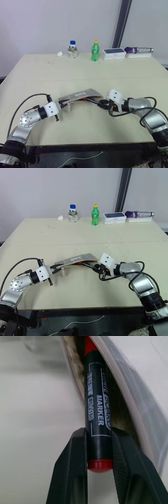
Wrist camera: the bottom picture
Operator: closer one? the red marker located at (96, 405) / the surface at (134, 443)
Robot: The surface at (134, 443).
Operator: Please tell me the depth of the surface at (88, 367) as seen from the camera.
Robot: About 11 centimetres.
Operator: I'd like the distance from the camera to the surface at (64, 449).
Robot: About 7 centimetres.
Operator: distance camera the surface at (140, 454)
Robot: About 7 centimetres.
